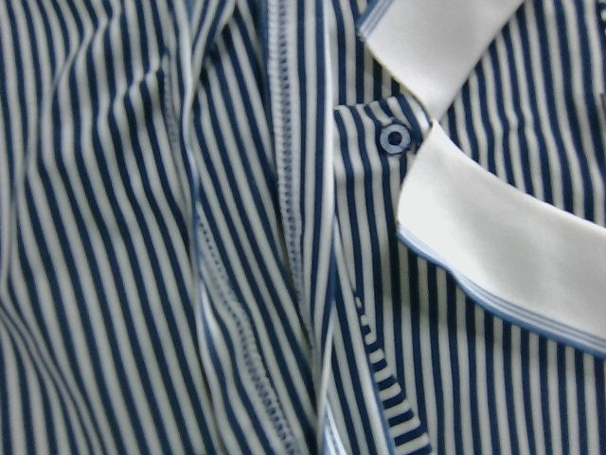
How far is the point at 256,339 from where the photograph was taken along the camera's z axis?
0.141 metres

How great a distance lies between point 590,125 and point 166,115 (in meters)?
0.144

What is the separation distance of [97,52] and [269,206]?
76 mm

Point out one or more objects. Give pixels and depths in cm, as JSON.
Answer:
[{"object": "placket button", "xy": [394, 137], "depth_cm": 14.6}, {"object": "collar", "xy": [493, 227], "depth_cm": 14.4}]

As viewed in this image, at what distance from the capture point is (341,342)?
139 mm

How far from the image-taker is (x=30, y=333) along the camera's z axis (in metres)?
0.137

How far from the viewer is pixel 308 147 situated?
0.141 meters

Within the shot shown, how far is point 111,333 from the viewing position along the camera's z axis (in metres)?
0.139

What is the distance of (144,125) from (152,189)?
0.071 feet

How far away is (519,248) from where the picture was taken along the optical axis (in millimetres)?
143

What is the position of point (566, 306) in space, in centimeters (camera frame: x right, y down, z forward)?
(8.5, 2.6, 14.2)

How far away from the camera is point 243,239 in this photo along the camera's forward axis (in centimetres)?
14.3

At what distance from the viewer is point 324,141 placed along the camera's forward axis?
0.142 metres

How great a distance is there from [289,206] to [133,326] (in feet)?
0.205

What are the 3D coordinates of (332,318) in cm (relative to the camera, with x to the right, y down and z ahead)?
(0.9, 2.9, 13.9)
